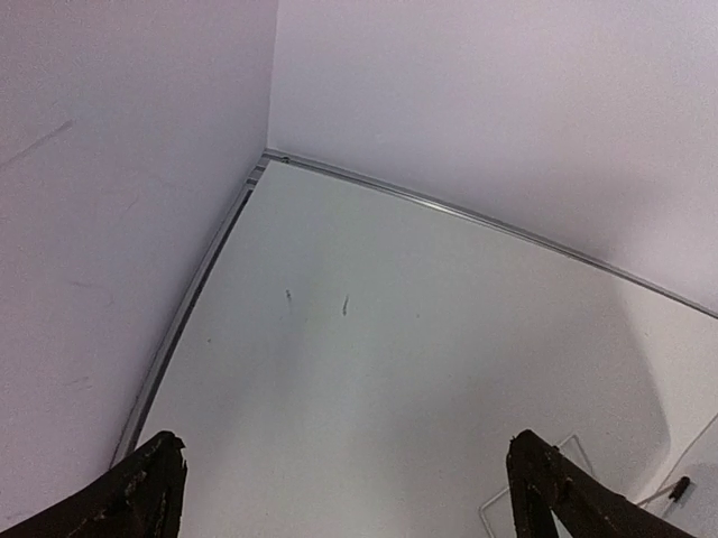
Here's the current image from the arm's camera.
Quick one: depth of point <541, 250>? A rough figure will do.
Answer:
about 0.52 m
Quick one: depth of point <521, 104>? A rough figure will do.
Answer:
about 0.41 m
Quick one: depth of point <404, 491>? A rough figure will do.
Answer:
about 0.31 m
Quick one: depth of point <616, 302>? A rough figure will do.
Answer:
about 0.50 m
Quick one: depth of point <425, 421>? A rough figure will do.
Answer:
about 0.35 m
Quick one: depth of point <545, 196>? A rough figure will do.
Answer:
about 0.50 m
